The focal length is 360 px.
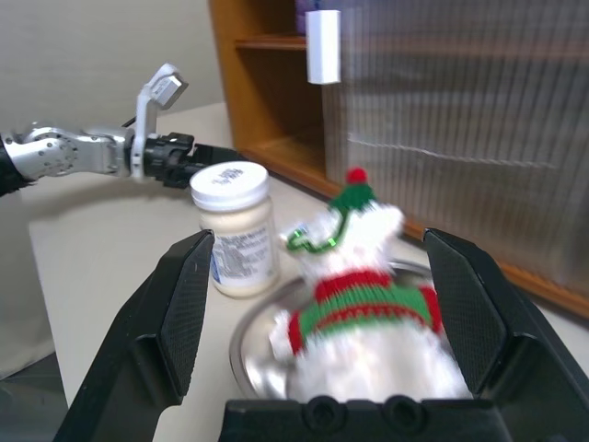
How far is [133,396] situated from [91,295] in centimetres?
28.3

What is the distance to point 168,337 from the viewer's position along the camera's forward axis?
0.07m

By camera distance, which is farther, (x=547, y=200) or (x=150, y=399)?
(x=547, y=200)

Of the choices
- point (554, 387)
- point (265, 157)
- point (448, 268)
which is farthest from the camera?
point (265, 157)

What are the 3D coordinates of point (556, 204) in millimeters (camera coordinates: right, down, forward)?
(174, -10, 236)

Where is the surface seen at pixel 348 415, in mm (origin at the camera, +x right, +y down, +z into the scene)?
(10, 33, 61)

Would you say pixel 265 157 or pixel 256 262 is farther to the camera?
pixel 265 157

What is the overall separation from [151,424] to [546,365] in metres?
0.07

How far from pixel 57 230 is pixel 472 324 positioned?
43.5cm

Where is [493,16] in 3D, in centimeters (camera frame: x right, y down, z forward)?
(12.6, -12.6, 22.3)

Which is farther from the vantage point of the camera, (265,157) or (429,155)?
(265,157)

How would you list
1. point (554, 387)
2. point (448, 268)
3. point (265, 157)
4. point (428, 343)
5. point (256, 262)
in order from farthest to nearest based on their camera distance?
point (265, 157), point (256, 262), point (428, 343), point (448, 268), point (554, 387)

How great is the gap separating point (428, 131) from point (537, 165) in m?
0.08

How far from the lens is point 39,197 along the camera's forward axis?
0.47 m

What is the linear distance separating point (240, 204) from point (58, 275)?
0.662 ft

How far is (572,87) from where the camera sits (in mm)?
207

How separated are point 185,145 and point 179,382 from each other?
1.193ft

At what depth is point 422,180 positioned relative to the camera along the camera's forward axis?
30.6cm

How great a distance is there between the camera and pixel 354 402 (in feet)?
0.21

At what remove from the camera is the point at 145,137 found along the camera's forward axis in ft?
1.30

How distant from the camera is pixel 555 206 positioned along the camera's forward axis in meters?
0.24

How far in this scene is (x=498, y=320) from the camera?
70 mm

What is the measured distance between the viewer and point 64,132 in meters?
0.38
